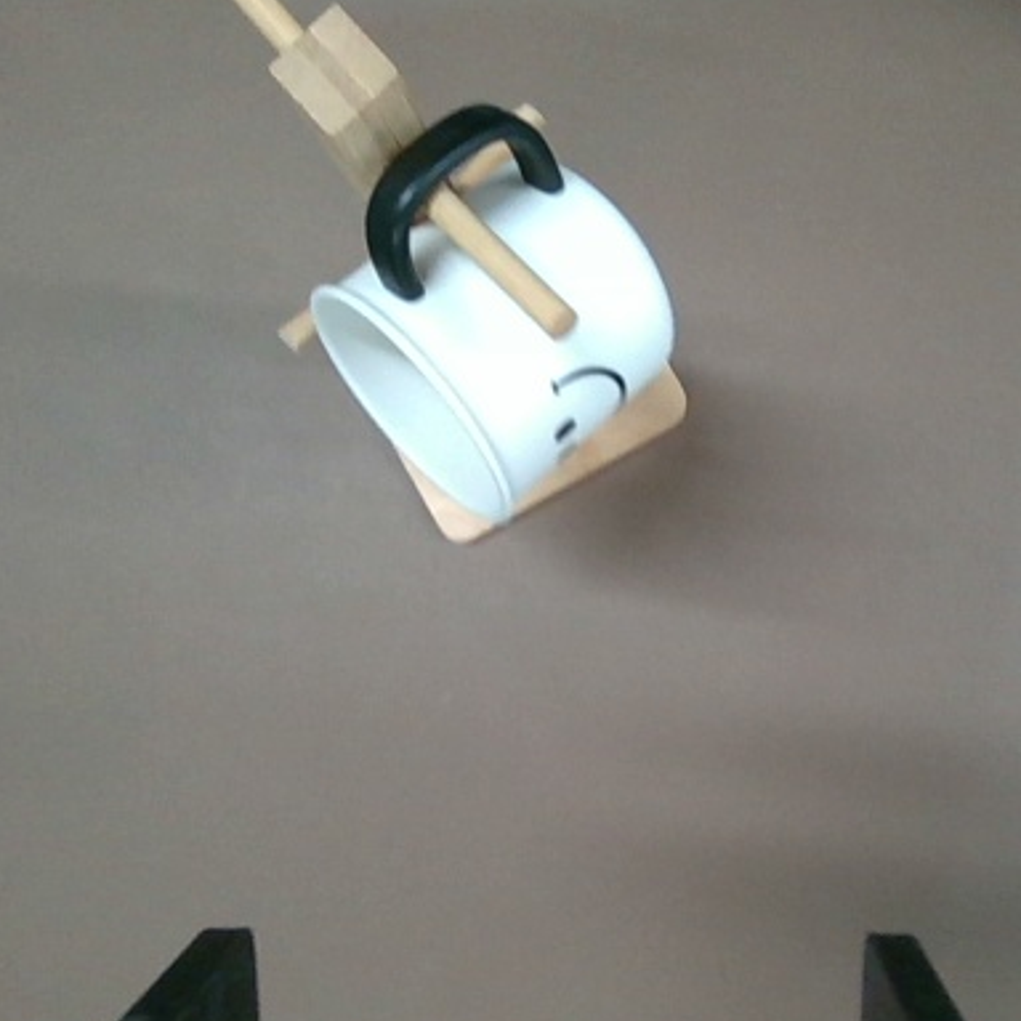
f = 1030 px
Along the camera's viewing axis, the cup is 30.4 cm out.
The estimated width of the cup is 10.0 cm.
